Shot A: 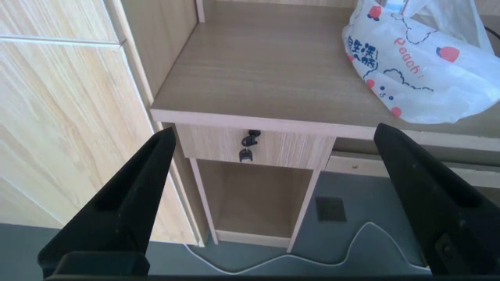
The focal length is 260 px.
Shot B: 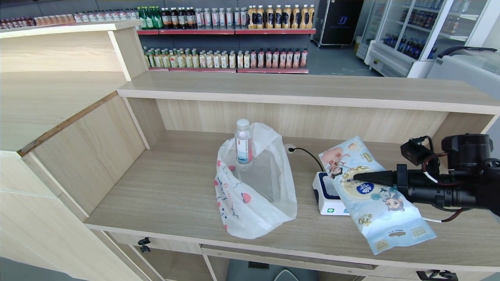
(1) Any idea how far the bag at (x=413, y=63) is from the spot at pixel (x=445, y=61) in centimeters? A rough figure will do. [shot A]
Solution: 4 cm.
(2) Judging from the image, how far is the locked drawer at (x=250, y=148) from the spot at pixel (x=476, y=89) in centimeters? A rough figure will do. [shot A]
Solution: 35 cm.
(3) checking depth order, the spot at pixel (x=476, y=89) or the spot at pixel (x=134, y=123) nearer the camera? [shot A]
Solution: The spot at pixel (x=476, y=89).
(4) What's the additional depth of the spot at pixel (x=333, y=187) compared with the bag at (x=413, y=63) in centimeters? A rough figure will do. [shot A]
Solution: 75 cm.
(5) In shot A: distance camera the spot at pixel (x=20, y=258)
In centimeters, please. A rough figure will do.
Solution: 97 cm.
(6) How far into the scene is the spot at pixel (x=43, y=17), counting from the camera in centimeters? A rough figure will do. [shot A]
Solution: 32 cm.
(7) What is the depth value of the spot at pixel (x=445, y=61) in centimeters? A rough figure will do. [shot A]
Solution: 38 cm.
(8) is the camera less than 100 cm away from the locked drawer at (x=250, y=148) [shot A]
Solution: Yes.
